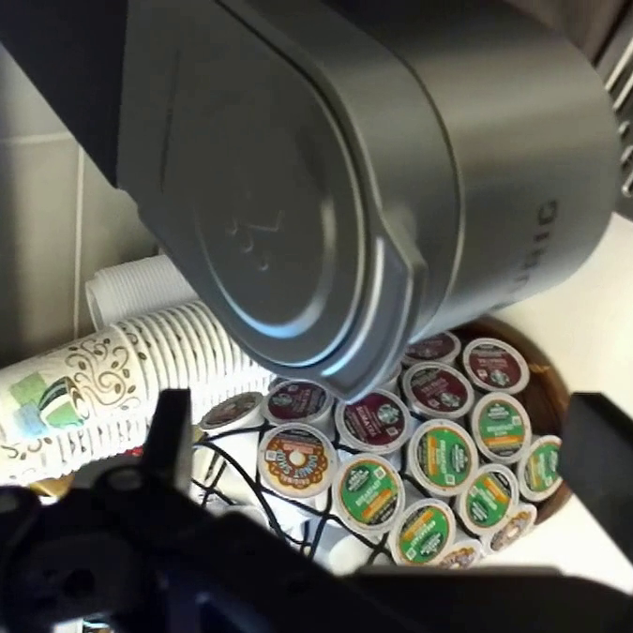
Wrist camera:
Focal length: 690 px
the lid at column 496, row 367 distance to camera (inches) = 20.1
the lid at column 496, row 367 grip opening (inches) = 2.0
